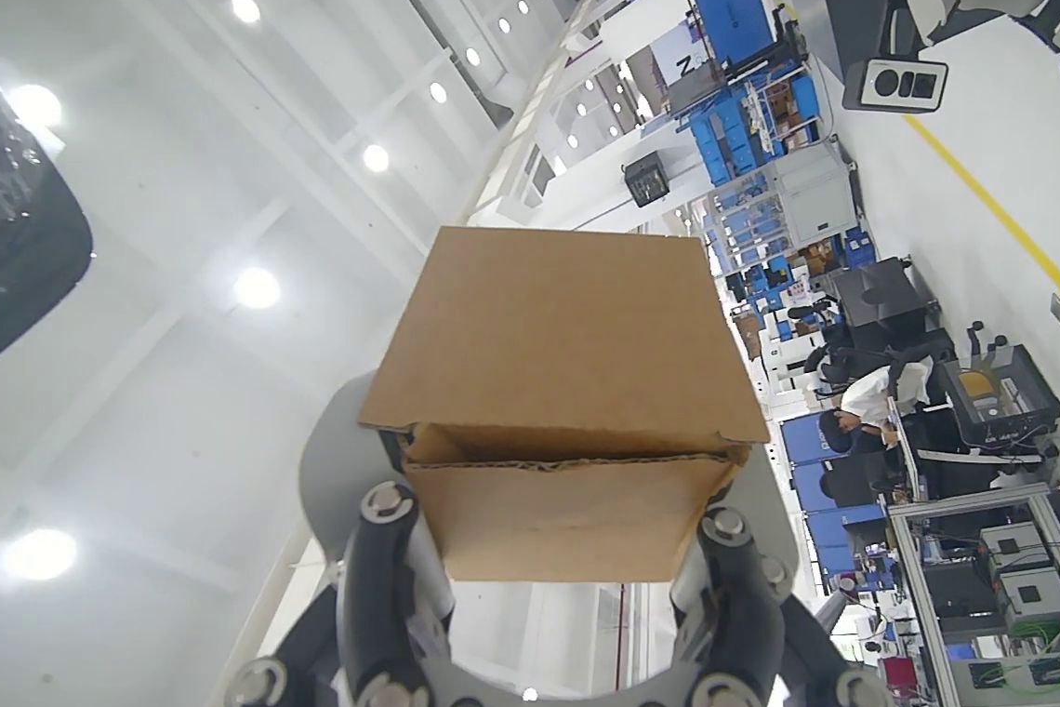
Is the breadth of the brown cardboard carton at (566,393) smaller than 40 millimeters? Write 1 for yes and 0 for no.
0

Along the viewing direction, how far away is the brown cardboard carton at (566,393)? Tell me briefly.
Around 98 millimeters.

